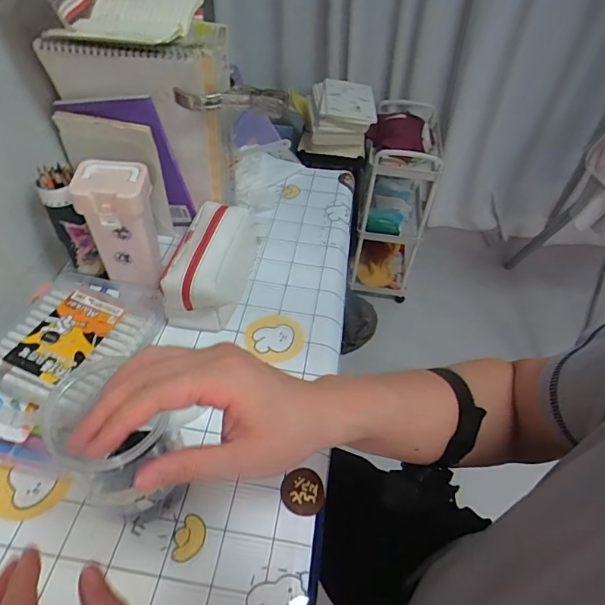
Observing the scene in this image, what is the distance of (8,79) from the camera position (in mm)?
523

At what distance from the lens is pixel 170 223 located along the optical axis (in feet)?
2.40

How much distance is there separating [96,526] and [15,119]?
46.8 centimetres

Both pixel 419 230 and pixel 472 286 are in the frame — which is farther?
pixel 472 286

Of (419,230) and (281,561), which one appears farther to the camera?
(419,230)

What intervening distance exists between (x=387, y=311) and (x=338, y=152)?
889mm

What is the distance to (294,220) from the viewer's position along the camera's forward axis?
808 mm

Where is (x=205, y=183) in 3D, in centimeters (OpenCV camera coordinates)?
(-14.6, -18.0, 68.9)

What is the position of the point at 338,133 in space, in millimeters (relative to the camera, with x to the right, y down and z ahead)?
(106, -495, 1340)

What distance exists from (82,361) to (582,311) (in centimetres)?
217.5

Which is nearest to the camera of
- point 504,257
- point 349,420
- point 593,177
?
point 349,420

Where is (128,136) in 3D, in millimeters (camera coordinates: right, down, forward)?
(-234, -223, 613)

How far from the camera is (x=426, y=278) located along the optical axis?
2.02 m

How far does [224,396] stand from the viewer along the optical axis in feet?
0.90

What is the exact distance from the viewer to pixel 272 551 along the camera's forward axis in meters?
0.45

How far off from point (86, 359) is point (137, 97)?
335 millimetres

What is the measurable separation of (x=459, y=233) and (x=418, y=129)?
0.58 meters

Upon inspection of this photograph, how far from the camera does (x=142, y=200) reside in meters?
0.55

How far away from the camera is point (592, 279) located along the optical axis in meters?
1.97

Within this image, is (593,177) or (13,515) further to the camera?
(593,177)

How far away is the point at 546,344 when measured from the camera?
2155 millimetres

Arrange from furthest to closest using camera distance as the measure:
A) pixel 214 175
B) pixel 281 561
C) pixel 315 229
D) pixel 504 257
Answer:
pixel 504 257 → pixel 315 229 → pixel 214 175 → pixel 281 561

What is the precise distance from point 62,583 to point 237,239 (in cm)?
46.3
